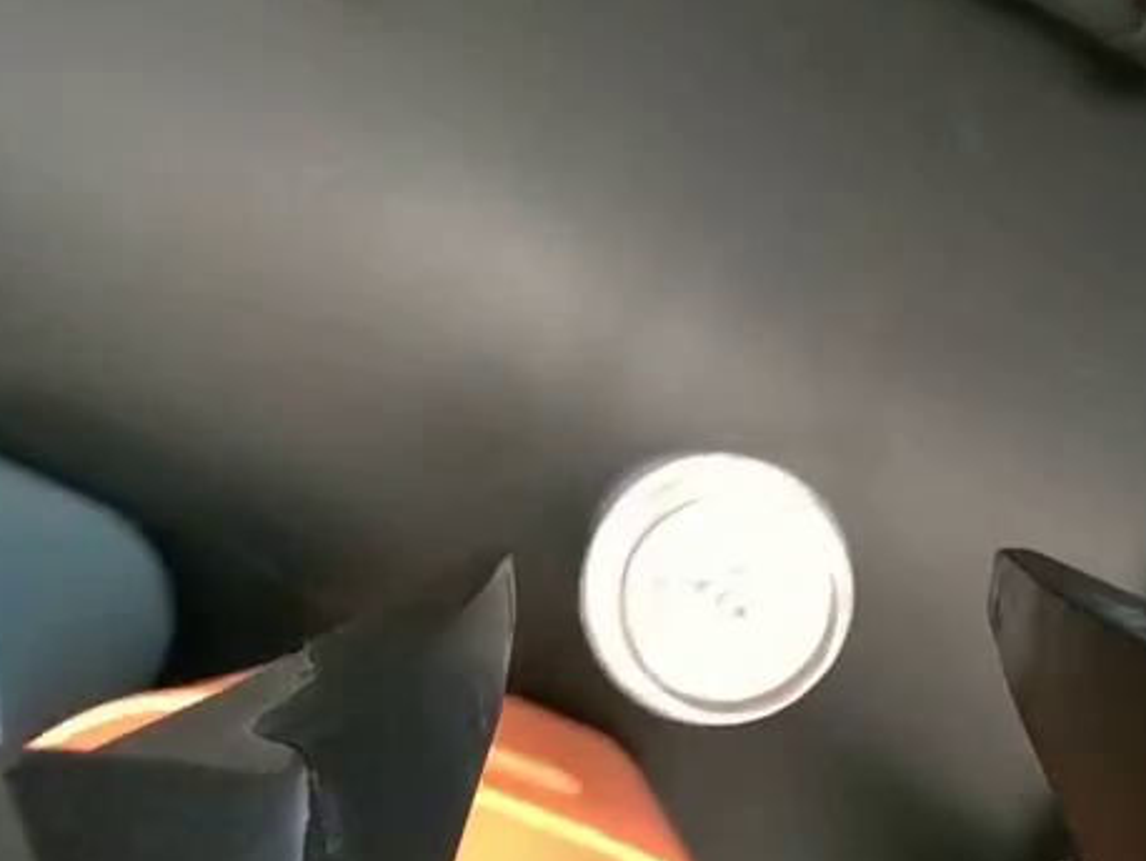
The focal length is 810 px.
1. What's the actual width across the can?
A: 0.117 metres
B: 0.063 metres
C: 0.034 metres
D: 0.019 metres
B
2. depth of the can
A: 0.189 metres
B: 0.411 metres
A
